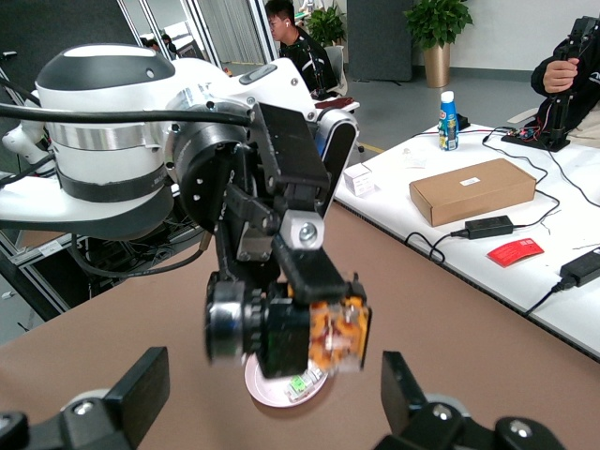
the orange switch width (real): 32 mm.
